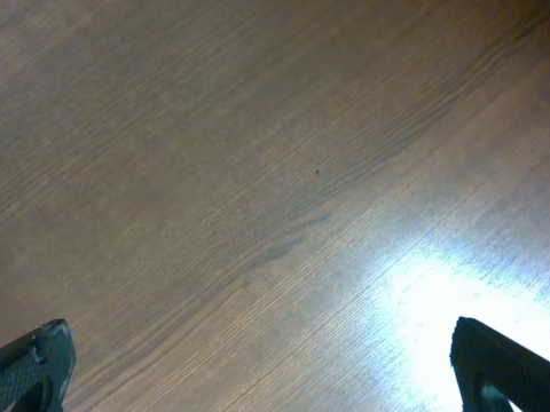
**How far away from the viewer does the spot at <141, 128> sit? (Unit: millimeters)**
around 328 millimeters

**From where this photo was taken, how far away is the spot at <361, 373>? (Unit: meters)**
around 0.345 meters

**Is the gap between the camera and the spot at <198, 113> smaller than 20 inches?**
yes

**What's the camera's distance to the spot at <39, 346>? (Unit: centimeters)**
around 7.8 centimeters

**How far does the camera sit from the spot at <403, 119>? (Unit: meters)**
around 0.376 meters

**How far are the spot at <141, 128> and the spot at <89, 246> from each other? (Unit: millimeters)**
around 113 millimeters

